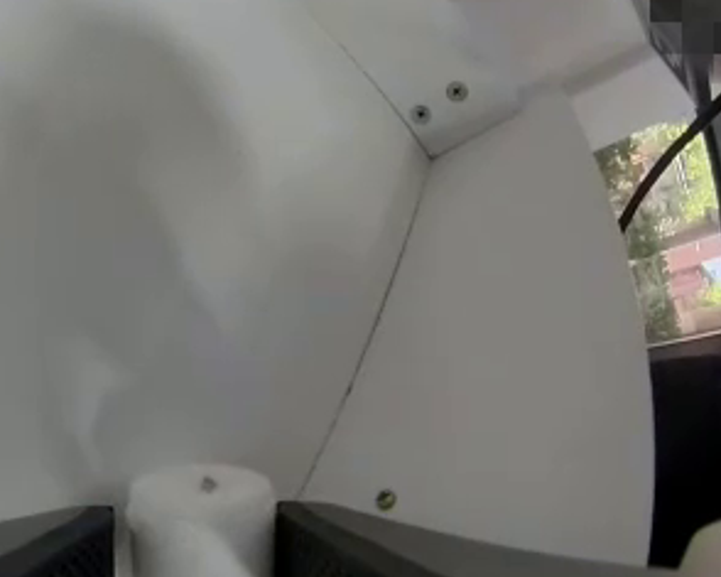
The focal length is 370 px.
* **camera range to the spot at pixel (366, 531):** 7.2 cm
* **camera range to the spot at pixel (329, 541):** 6.8 cm
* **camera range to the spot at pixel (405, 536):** 7.1 cm
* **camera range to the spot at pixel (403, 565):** 5.8 cm
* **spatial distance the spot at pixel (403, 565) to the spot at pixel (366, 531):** 1.6 cm
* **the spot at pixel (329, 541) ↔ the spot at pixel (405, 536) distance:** 1.6 cm
